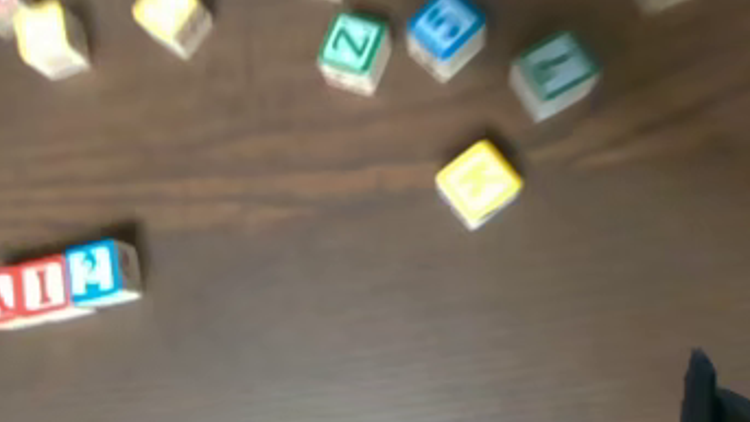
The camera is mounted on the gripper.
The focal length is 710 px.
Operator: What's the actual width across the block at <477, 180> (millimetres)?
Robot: The real width of the block at <477, 180> is roughly 36 mm.
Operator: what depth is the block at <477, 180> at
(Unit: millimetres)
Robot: The block at <477, 180> has a depth from the camera of 352 mm.
